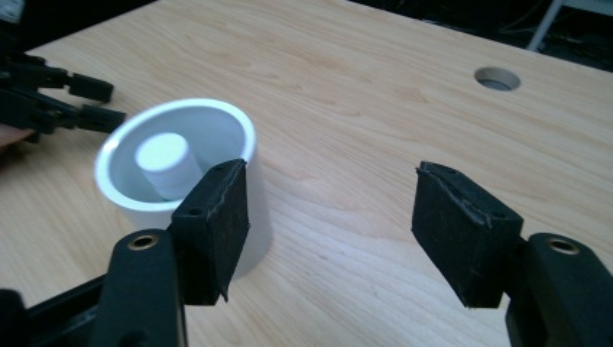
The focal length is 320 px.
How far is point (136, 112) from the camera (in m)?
0.352
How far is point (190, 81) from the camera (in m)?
0.387
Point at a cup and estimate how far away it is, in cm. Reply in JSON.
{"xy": [213, 126], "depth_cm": 20.7}
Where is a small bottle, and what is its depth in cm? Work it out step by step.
Position in the image: (165, 156)
Edge pixels: (148, 179), (191, 152)
Apparent size = sqrt((191 - 148)**2 + (179 - 152)**2) = 51 px
True size ~ 2.4 cm
Distance = focal length * true size / apparent size = 320 * 2.4 / 51 = 15.1 cm
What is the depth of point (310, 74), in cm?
38.6
